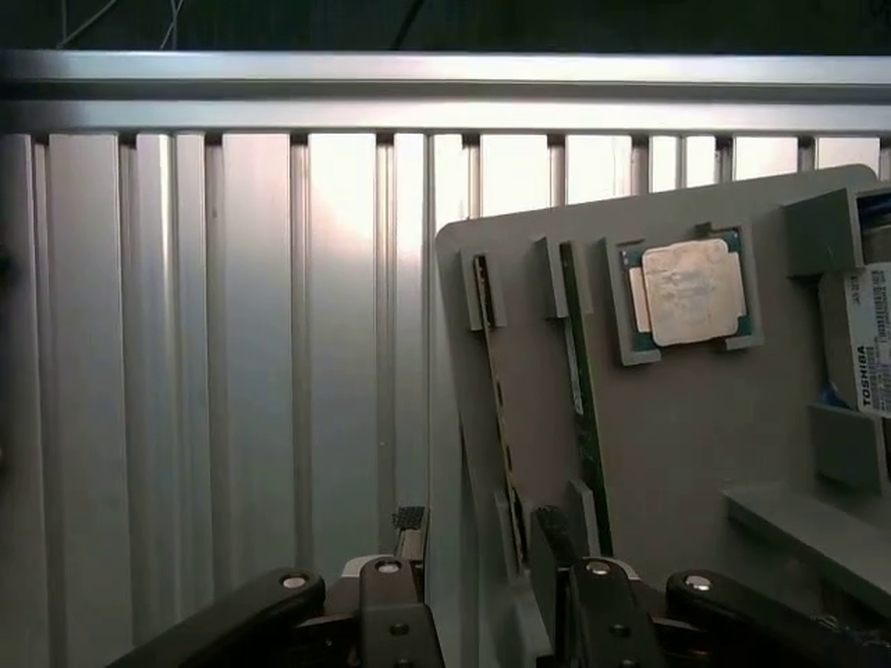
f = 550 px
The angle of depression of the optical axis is 88°.
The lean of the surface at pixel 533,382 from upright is 89°.
